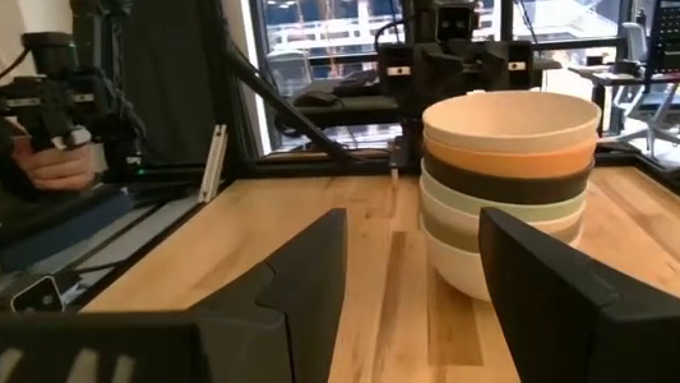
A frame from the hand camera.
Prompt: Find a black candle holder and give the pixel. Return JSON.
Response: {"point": null}

Prompt: Point to a peach bowl, then give the depth in inches. Return JSON.
Response: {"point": [512, 156], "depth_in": 11}

